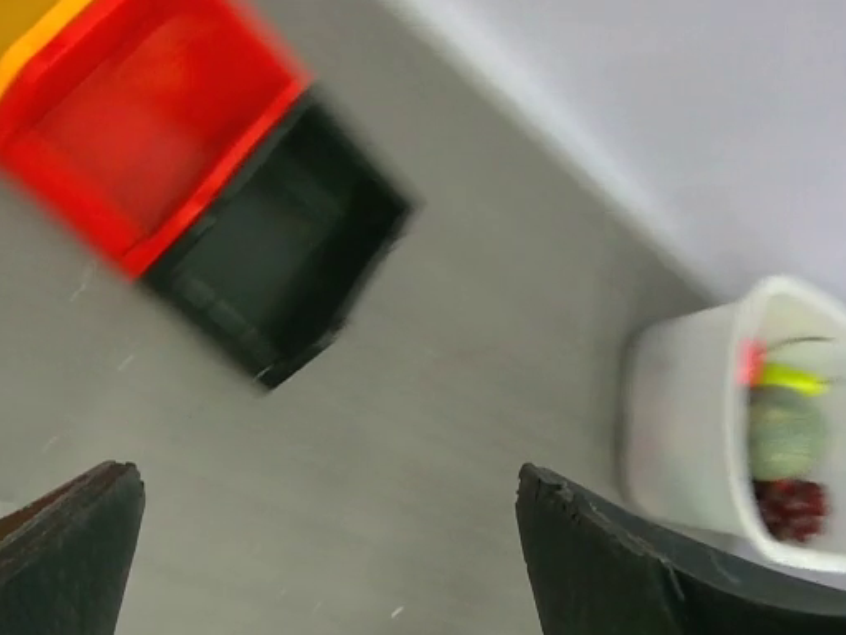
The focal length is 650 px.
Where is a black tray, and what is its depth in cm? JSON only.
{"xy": [268, 272], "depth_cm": 50.1}
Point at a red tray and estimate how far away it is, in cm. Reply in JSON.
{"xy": [133, 116], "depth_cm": 45.4}
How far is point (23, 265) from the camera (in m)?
0.413
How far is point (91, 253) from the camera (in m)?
0.435
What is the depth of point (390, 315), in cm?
56.3
